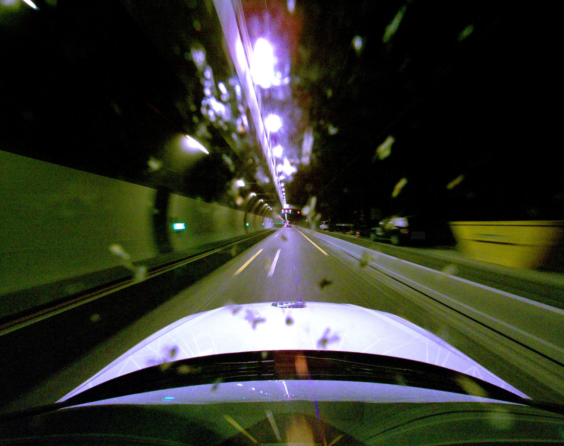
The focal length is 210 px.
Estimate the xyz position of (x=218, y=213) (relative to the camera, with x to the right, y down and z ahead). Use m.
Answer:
(-5.88, -0.69, 18.41)

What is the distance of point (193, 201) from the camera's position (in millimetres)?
13336

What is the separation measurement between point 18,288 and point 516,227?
13379mm

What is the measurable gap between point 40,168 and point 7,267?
7.63 feet

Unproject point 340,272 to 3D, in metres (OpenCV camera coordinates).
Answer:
(1.69, 1.54, 6.48)

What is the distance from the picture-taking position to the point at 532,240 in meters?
6.27

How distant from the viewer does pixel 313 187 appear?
38.2 metres

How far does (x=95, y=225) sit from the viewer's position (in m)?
6.78

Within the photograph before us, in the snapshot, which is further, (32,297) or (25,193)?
(25,193)

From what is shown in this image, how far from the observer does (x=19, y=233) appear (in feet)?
15.9

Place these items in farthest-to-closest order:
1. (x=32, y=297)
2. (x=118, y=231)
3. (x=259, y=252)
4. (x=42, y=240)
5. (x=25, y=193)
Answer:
(x=259, y=252) → (x=118, y=231) → (x=42, y=240) → (x=25, y=193) → (x=32, y=297)

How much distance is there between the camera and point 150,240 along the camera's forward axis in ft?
30.5

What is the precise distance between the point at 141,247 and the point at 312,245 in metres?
9.60

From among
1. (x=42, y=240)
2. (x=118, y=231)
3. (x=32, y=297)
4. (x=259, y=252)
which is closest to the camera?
(x=32, y=297)

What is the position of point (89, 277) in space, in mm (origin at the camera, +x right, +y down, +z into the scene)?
(-5380, 1501, 5782)

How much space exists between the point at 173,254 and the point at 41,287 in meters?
5.18

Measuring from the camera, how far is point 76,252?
19.8 ft

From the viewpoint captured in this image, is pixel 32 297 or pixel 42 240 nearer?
pixel 32 297

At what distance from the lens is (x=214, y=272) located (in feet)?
21.6

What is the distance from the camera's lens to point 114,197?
7.43 metres

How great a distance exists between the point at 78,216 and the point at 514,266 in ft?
44.6

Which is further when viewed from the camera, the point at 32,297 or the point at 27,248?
the point at 27,248

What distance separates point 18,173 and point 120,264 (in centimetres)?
365
